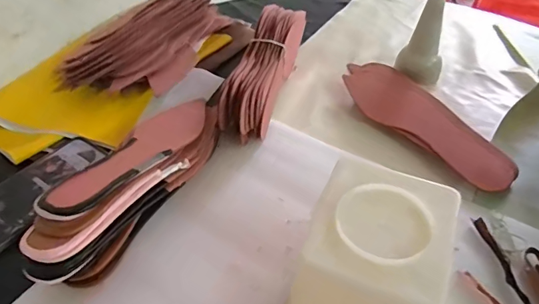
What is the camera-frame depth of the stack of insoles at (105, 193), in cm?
44.3
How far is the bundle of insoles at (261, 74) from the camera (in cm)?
57.9
